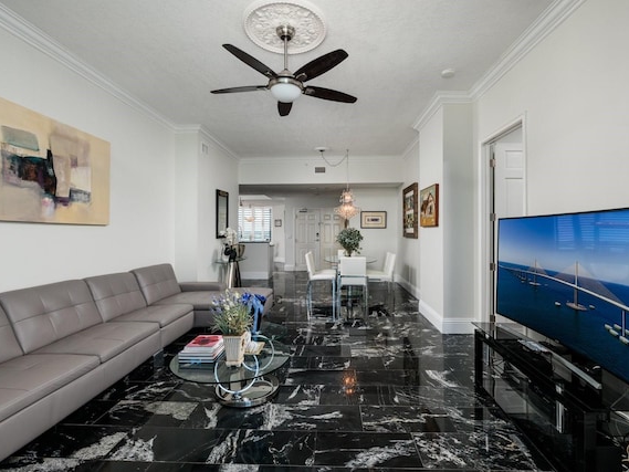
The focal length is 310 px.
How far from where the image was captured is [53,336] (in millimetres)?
2446

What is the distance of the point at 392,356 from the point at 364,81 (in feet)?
9.49

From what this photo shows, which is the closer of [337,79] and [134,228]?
[337,79]

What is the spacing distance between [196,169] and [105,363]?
10.7ft

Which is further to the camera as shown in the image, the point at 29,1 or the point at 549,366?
the point at 29,1

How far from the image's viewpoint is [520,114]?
8.93 feet

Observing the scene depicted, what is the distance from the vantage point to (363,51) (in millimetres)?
2779

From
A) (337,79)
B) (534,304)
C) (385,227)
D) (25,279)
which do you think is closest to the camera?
(534,304)

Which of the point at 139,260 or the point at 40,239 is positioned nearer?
the point at 40,239

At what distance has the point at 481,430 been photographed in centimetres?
193

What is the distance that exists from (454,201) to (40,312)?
162 inches

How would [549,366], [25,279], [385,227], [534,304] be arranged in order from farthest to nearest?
1. [385,227]
2. [25,279]
3. [534,304]
4. [549,366]

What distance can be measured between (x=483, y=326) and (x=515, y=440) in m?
0.79

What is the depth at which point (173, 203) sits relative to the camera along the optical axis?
485cm

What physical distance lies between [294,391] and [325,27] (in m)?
2.85

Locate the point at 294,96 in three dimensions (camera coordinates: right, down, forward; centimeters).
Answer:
(-15, -109, 245)

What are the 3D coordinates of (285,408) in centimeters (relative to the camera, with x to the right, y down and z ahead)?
(-20, 122, 222)

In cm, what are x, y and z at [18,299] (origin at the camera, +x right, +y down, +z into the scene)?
(-215, 46, 235)

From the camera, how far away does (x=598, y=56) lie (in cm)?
188

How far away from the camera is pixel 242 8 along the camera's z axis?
2264 millimetres

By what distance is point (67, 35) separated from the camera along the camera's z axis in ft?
8.76

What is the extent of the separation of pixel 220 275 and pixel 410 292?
373 cm

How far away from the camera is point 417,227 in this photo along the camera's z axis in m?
5.45
